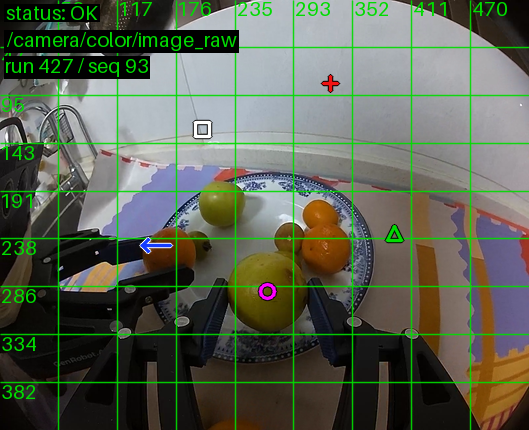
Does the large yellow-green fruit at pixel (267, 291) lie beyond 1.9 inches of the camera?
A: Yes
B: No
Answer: A
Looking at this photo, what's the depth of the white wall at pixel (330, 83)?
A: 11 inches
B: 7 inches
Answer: B
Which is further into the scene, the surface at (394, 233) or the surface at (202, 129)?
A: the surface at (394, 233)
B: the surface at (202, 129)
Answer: B
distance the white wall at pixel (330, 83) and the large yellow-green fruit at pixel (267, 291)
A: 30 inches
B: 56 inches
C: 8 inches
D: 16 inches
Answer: C
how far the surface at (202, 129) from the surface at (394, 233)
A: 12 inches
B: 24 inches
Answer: A
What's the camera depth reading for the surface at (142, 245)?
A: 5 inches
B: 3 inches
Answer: A
